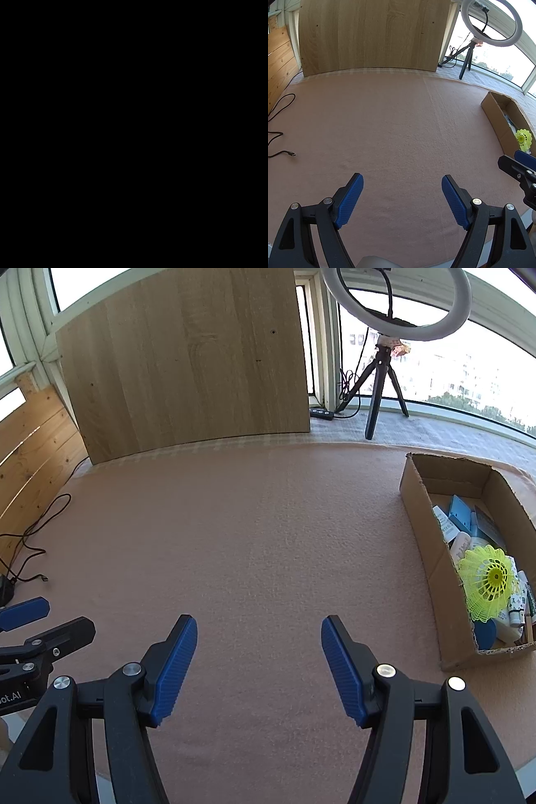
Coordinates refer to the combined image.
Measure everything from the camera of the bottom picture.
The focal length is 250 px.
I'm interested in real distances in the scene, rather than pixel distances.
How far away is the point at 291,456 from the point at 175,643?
381mm

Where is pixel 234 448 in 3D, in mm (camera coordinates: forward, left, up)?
(455, 62, 164)

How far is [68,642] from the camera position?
10.7cm

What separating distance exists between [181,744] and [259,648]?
0.397 ft

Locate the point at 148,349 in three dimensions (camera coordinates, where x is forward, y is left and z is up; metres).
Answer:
(0.365, 0.231, 0.380)

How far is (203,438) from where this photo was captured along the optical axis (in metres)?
0.495

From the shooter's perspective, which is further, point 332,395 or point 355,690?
point 332,395

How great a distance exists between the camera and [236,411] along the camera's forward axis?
17.86 inches

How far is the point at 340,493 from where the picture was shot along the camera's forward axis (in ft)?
1.118

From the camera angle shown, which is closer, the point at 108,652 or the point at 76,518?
the point at 108,652

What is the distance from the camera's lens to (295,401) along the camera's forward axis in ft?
1.416

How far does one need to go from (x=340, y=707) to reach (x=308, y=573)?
0.142 m

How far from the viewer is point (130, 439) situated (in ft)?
1.636

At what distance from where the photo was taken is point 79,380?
0.393m

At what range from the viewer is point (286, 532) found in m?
0.307

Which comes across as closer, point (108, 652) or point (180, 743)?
point (180, 743)

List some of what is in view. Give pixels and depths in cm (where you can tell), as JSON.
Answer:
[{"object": "cardboard box", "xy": [428, 557], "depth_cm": 23.6}, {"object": "yellow shuttlecock", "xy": [488, 585]}, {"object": "tripod", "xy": [380, 363], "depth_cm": 37.7}, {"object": "wooden board", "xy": [183, 363], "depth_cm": 39.0}, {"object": "pink carpet", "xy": [257, 536], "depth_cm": 30.9}]

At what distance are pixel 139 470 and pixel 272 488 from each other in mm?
299
